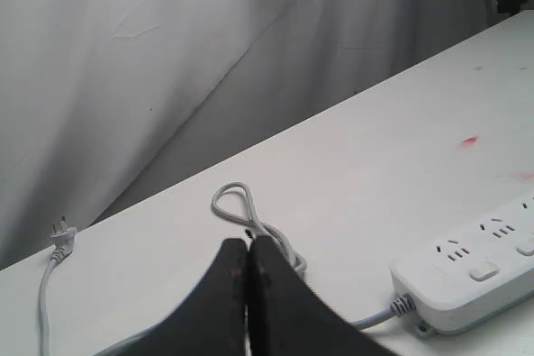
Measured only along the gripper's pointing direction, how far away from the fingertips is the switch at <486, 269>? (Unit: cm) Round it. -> 17 centimeters or so.
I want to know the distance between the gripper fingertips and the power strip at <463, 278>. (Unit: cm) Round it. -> That's about 25 centimeters.
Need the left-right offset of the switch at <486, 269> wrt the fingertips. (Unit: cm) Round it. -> Roughly 17 centimeters right.
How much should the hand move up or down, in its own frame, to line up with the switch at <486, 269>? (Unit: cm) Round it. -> Go 11 centimeters down.
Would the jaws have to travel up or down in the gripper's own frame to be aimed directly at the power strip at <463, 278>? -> Move the gripper down.
